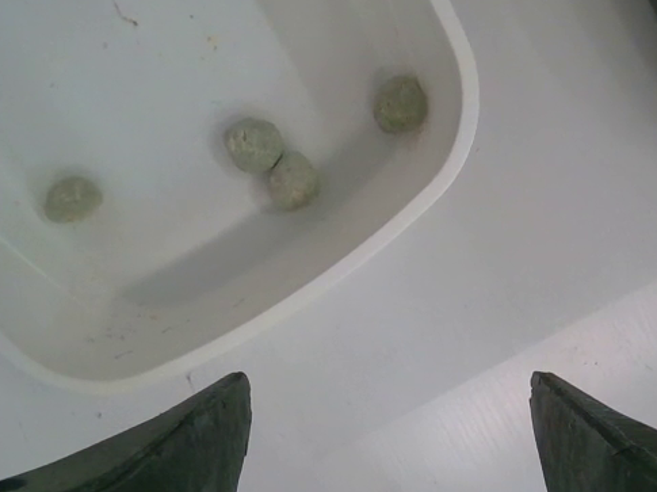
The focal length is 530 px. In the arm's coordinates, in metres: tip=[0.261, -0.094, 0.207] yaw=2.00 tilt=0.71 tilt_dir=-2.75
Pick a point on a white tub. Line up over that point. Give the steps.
White tub: pixel (119, 88)
Going straight down, the gripper lands at: (385, 297)
Error right in the picture ~ -0.154 m
Error up in the picture ~ 0.127 m
Picture right, in the arm's axes = (cos(yaw), sin(yaw)) = (cos(2.00), sin(2.00)) = (-0.416, 0.909)
Picture up, in the arm's axes = (-sin(yaw), cos(yaw)) = (-0.909, -0.416)
Move = error right * picture right + error up * picture up = -0.154 * (-0.416, 0.909) + 0.127 * (-0.909, -0.416) = (-0.051, -0.193) m
Target = tip + move = (0.261, -0.094) + (-0.051, -0.193) = (0.210, -0.287) m
Length of the move = sqrt((-0.051)**2 + (-0.193)**2) = 0.200 m
Lined up before moving (within 0.02 m)? 0.200 >= 0.02, so no
